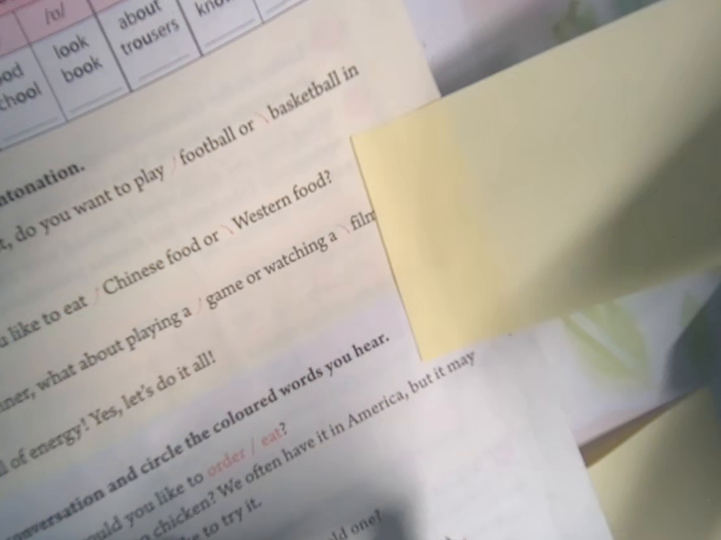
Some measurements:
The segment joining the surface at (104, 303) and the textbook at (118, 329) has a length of 0.6cm.
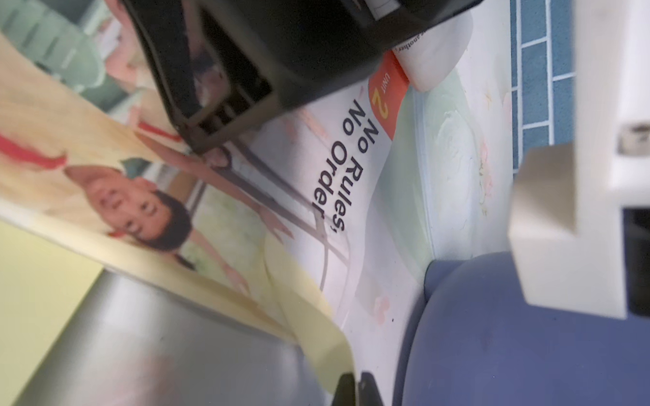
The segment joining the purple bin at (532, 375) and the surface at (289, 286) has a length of 11.7cm.
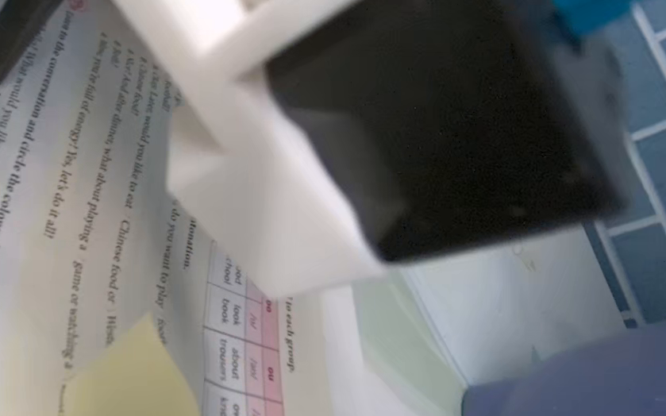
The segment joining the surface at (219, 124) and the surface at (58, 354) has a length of 10.0cm.
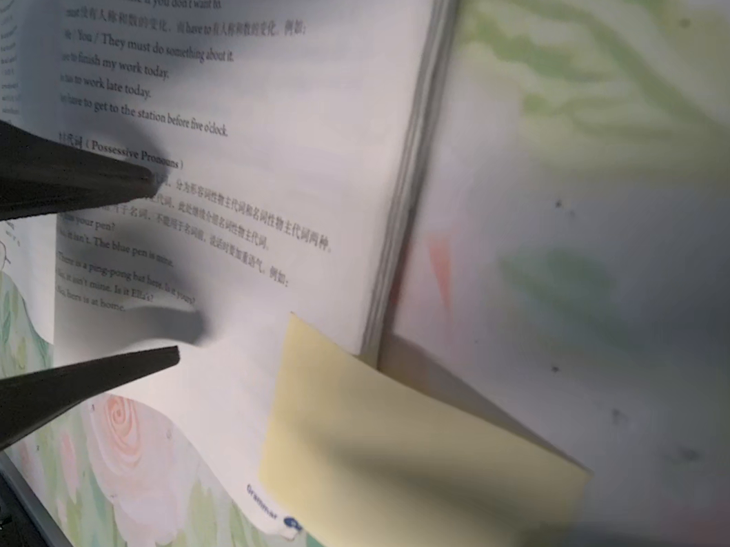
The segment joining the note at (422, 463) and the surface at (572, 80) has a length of 7.9cm.
